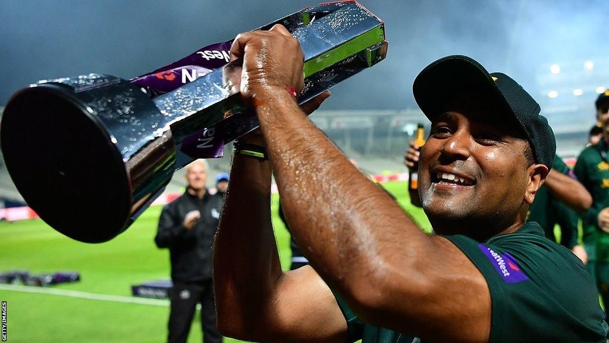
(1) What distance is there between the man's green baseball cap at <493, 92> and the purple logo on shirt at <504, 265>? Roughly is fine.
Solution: 0.3 metres
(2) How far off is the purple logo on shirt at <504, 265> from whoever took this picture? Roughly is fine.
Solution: 1.3 metres
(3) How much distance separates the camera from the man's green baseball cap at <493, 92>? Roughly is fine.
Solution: 1.4 metres
